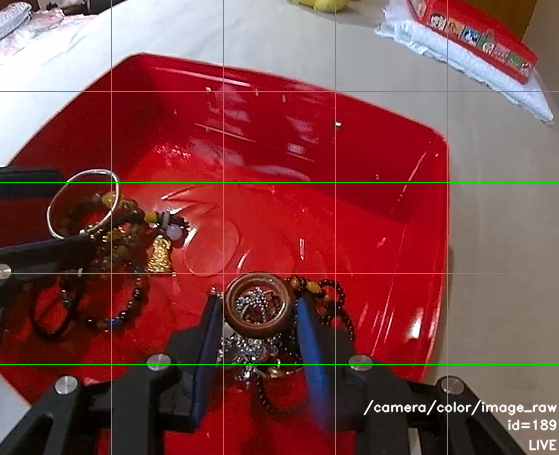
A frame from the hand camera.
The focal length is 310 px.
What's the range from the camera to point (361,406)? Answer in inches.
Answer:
2.6
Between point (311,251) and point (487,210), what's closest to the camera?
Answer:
point (311,251)
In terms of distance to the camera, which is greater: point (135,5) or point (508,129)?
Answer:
point (135,5)
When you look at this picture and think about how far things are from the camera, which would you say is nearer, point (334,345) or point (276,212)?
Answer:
point (334,345)
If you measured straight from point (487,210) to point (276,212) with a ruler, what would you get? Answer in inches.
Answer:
7.4
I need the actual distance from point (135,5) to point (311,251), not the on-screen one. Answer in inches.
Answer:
24.3
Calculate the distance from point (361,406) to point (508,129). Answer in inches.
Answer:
16.6
